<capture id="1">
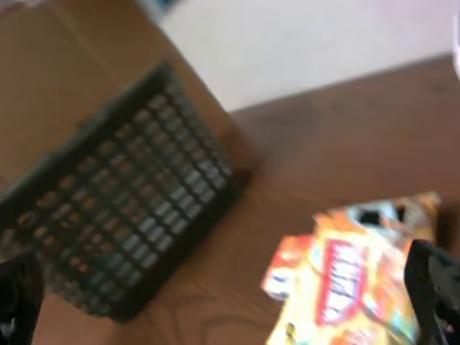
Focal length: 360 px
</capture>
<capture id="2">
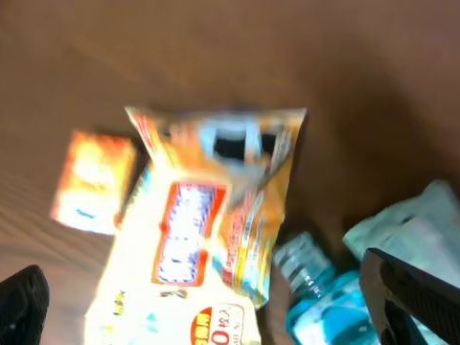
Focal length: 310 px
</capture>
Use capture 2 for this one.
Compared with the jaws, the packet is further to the left in the image.
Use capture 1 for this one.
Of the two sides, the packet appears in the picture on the right.
